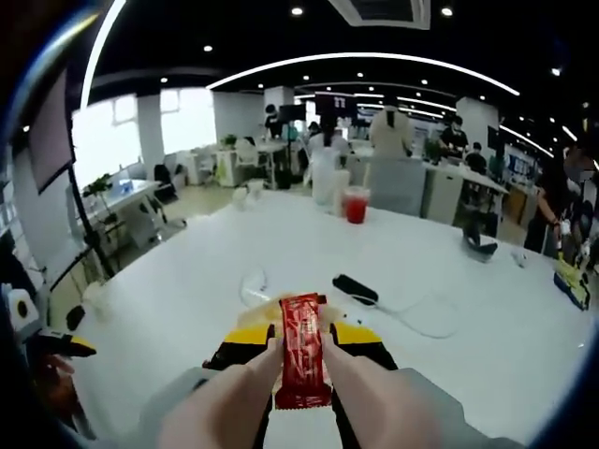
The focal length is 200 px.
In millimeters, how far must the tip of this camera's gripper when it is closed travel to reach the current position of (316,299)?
10

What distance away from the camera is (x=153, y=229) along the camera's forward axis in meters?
2.064

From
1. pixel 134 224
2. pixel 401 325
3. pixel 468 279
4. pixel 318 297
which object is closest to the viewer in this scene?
pixel 318 297

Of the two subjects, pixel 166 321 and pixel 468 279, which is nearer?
pixel 166 321

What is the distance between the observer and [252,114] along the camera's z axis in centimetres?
554.9

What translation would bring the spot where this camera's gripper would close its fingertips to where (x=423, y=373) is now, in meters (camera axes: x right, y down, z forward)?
(0.203, 0.197, 0.108)

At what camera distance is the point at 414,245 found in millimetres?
587

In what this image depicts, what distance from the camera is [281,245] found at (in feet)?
2.005

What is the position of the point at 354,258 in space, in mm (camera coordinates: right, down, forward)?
(144, 74, 543)

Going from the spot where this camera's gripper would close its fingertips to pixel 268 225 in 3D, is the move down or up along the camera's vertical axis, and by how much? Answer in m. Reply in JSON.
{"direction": "up", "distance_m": 0.079}

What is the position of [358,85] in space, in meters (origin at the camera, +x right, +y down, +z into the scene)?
(1.746, -4.582, 4.766)

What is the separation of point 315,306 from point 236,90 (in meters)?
6.729

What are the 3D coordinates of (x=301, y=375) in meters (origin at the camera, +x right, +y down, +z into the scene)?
(-0.001, 0.086, 0.097)

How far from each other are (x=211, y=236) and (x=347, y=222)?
1.659 ft

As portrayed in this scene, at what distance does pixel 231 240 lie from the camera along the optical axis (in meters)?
0.639

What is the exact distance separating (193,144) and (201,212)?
9.434 feet

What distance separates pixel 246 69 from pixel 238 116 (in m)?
2.150

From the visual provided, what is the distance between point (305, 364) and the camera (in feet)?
0.332

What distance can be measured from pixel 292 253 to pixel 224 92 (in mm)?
6148

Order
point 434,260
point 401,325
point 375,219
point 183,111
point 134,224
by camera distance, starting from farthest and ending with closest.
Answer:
point 183,111, point 134,224, point 375,219, point 434,260, point 401,325

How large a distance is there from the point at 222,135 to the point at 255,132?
133.1 centimetres

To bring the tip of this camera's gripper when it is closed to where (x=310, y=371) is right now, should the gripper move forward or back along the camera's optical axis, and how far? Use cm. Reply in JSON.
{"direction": "back", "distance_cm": 2.9}

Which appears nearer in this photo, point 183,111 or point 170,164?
point 170,164

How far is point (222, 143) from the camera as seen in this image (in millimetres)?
3676

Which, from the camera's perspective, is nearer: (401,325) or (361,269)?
(401,325)

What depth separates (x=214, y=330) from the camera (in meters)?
0.340

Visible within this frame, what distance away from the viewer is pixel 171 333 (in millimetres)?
316
